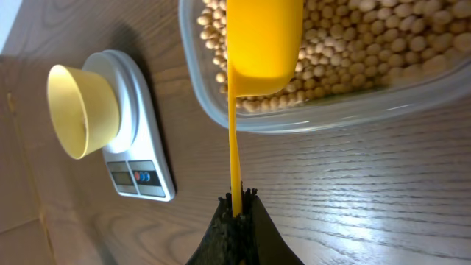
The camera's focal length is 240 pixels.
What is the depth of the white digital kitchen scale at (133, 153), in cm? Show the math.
Physical span ≈ 21.3 cm
Opposite edges: (107, 50), (145, 198)
Span in the image = √((145 − 107)² + (198 − 50)²) = 153 px
Depth = focal length × physical span / span in the image = 240 × 21.3 / 153 = 33.4 cm
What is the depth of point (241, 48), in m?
0.104
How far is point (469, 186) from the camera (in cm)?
14.3
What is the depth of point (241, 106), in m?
0.161
